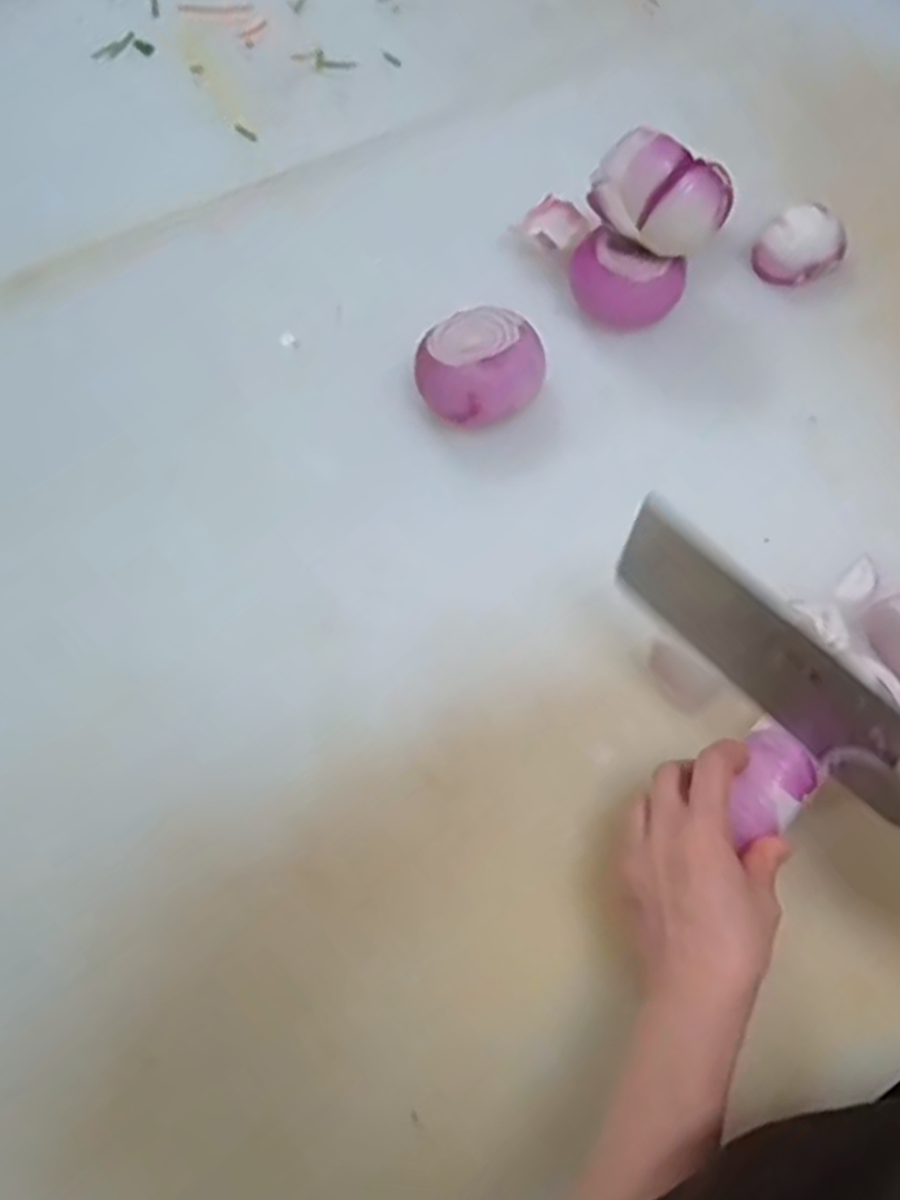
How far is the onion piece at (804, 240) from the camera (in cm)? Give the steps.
Endpoints: (751, 248), (846, 248)
Physical size ~ 7.2 cm
Apparent size = 846 - 751 = 95 px
Focal length ~ 930 px
Distance from the camera = focal length * physical size / apparent size = 930 * 7.2 / 95 = 70.5 cm
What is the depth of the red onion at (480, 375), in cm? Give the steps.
Endpoints: (413, 367), (546, 367)
Physical size ~ 9.2 cm
Apparent size = 546 - 413 = 133 px
Distance from the camera = focal length * physical size / apparent size = 930 * 9.2 / 133 = 64.3 cm
